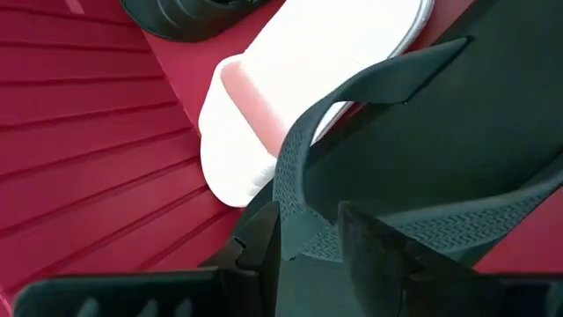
Along the tool axis, the flip-flop at (323, 39) sits beyond the tool tip by 106 mm.
Measured left/right from the fingertips, the flip-flop at (323, 39) sits 15 mm to the right.
